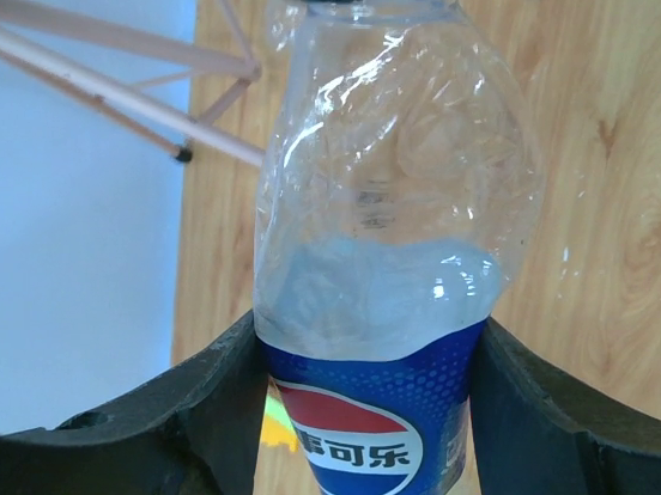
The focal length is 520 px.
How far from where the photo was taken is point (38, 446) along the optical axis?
0.045 m

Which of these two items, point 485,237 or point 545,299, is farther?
point 545,299

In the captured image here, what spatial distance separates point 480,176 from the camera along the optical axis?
0.112 metres

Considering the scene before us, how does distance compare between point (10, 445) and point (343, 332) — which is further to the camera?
point (343, 332)

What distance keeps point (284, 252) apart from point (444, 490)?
0.266 feet

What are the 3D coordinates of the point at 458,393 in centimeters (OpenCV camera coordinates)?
(3.2, 3.6, 12.5)

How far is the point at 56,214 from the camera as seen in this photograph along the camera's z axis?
60.7 cm

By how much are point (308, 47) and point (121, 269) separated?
24.38 inches

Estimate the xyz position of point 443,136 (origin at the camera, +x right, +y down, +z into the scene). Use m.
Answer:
(0.024, -0.023, 0.108)

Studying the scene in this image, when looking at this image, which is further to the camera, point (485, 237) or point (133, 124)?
point (133, 124)

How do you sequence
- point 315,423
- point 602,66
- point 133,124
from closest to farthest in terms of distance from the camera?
point 315,423 → point 602,66 → point 133,124

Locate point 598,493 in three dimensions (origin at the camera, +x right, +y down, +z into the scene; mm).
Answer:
(32, 30, 59)

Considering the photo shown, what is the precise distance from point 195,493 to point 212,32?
0.610 m

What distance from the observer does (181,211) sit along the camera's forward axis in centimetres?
67.7

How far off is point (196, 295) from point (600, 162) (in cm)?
50.3

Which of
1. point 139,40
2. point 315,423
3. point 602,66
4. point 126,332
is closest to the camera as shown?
point 315,423

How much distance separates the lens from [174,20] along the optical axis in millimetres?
643

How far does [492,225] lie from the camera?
11.6 centimetres

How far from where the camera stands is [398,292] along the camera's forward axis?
112 millimetres

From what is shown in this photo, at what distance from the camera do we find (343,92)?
0.104 meters

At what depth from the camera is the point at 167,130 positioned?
643mm

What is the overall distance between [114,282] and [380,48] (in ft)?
2.074

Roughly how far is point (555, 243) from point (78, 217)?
1.731 ft
